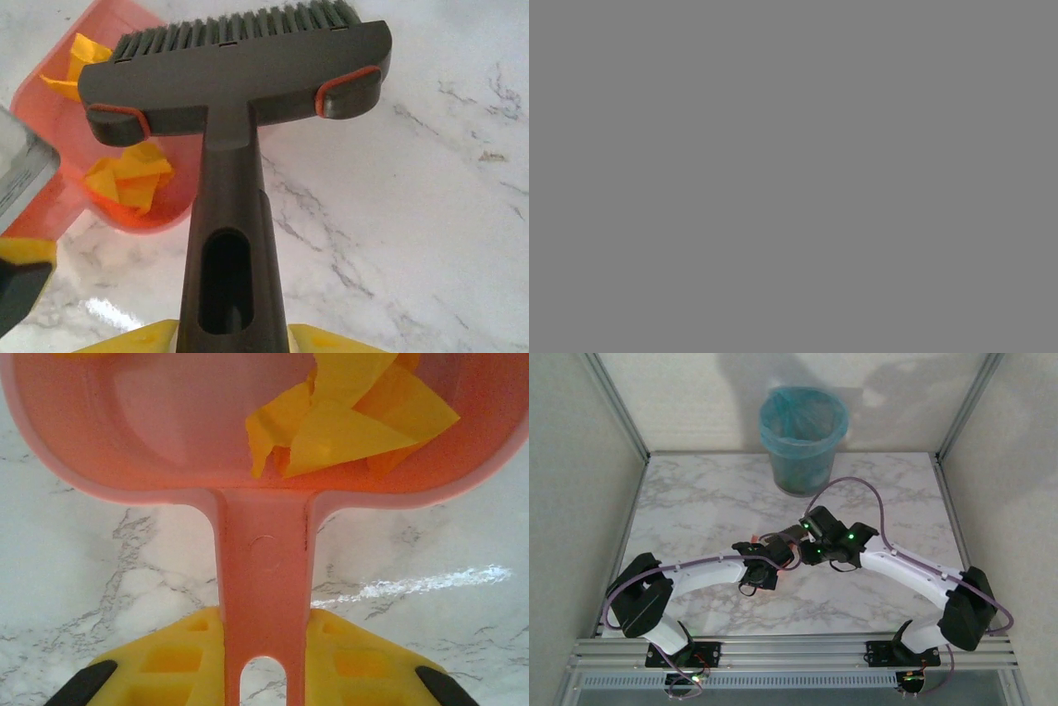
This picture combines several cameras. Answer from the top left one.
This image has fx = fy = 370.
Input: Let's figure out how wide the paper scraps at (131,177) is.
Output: 0.037 m
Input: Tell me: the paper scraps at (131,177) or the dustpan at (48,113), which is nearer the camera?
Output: the paper scraps
